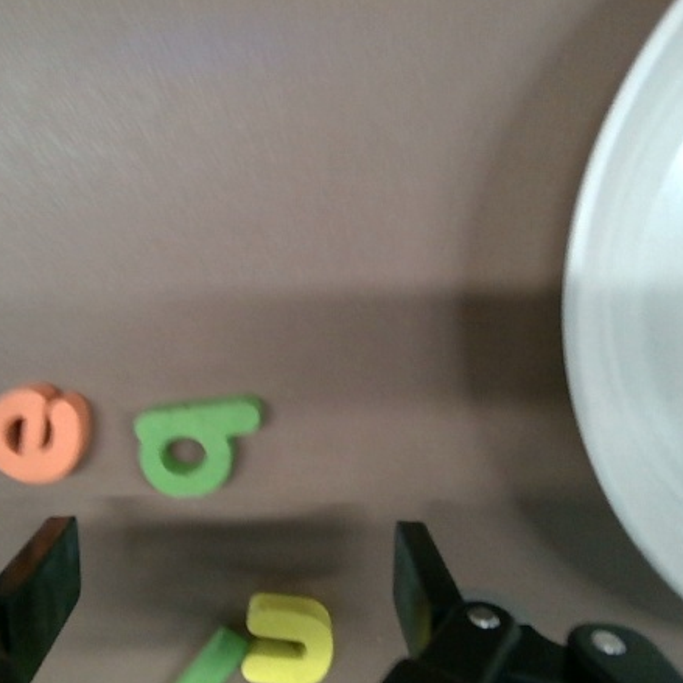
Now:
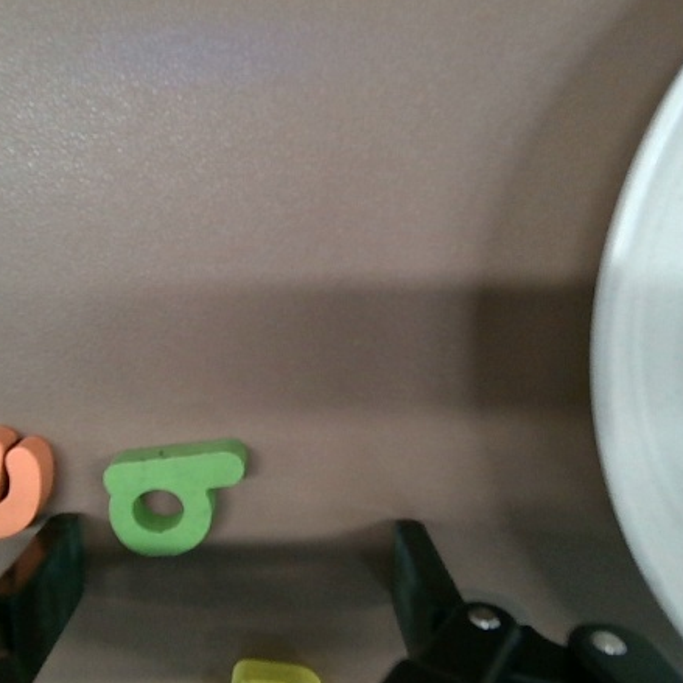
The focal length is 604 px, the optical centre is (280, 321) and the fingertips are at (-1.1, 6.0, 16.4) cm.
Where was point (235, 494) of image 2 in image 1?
[252, 442]
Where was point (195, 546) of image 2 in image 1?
[217, 488]
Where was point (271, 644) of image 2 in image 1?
[284, 579]
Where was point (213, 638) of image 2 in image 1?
[231, 576]
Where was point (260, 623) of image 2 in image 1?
[274, 562]
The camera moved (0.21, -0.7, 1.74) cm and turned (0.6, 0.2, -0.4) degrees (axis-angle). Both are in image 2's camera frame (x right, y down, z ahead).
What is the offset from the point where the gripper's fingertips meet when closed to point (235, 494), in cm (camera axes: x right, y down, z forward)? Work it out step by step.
In image 1: (252, 442)
Lens distortion: small
Corrected for the turn = (252, 442) rotated by (-0.6, -0.2, 0.4) degrees = (249, 448)
Shift in y = 448 − 494 = -46 px
Pixels from centre = 448 − 321 = 127 px
Depth = (focal length × move down − pixels from centre × move ahead) / shift = (604 × (-0.7) − 127 × 1.74) / (-46) = (-422.8 − 220.98) / (-46) = -643.78 / (-46) = 14.0 cm
Right of the camera = (x − centre x) × depth / focal length = (235 − 280) × 14.0 / 604 = -1.0 cm
Down from the camera = (y − centre y) × depth / focal length = (494 − 321) × 14.0 / 604 = 4.0 cm
Offset = (right, down, depth) − fingertips = (-1.0, 4.0, 14.0) − (-1.1, 6.0, 16.4) = (0.1, -2.0, -2.4) cm
Would closing now pinch that exact spot? no
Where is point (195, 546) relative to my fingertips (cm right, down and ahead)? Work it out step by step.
In image 1: (217, 488)
Lens distortion: small
Corrected for the turn = (217, 488) rotated by (-0.6, -0.2, 0.4) degrees = (213, 494)
Shift in y = 494 − 546 = -52 px
Pixels from centre = 494 − 321 = 173 px
Depth = (focal length × move down − pixels from centre × move ahead) / shift = (604 × (-0.7) − 173 × 1.74) / (-52) = (-422.8 − 301.02) / (-52) = -723.82 / (-52) = 13.9 cm
Right of the camera = (x − centre x) × depth / focal length = (195 − 280) × 13.9 / 604 = -2.0 cm
Down from the camera = (y − centre y) × depth / focal length = (546 − 321) × 13.9 / 604 = 5.2 cm
Offset = (right, down, depth) − fingertips = (-2.0, 5.2, 13.9) − (-1.1, 6.0, 16.4) = (-0.9, -0.8, -2.5) cm
Would closing now pinch that exact spot? maybe
